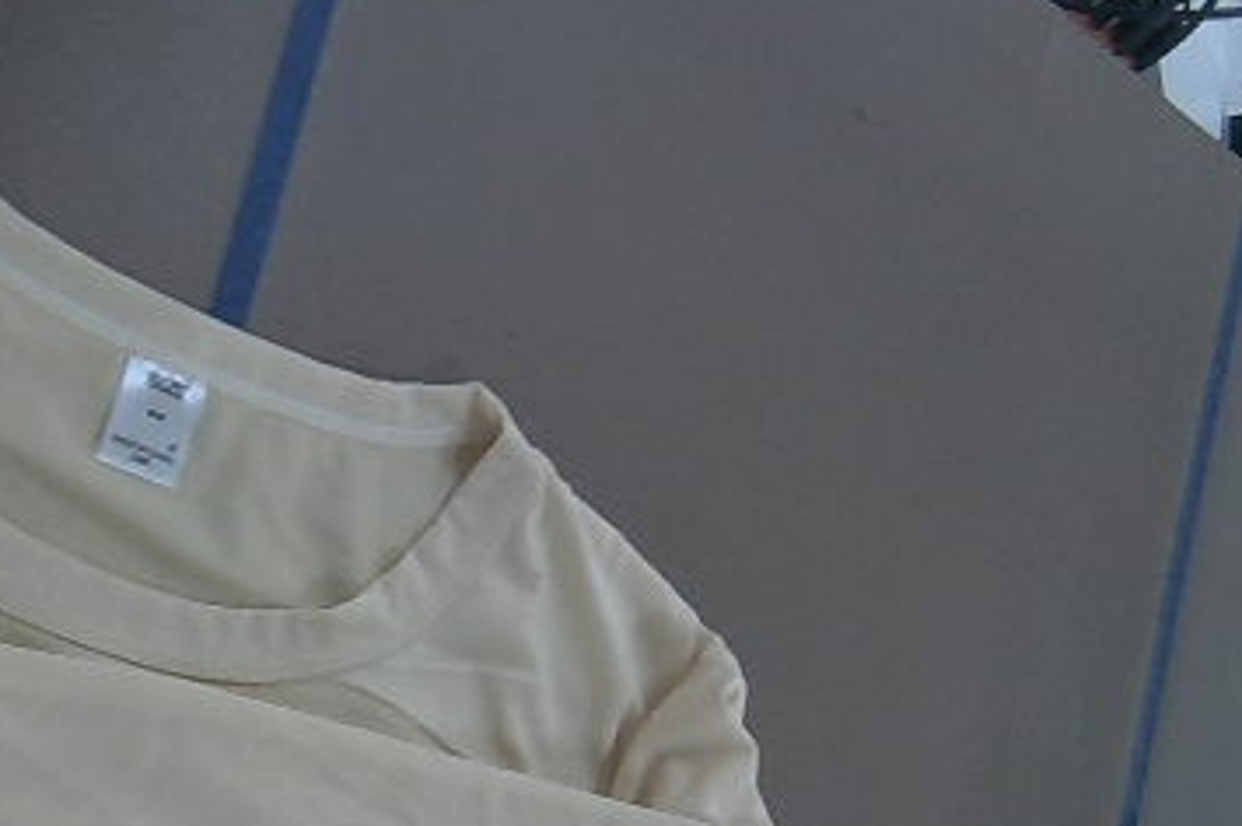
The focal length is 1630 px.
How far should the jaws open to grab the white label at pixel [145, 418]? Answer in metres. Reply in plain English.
Maybe 0.020m.
